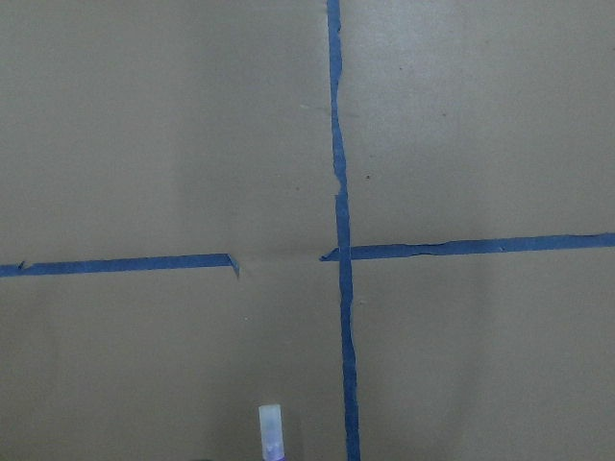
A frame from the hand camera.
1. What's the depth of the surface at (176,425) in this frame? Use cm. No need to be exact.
34
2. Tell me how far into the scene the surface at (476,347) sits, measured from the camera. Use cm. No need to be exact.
32
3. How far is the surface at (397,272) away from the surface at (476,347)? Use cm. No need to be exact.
8
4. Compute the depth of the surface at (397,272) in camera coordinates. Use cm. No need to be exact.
33
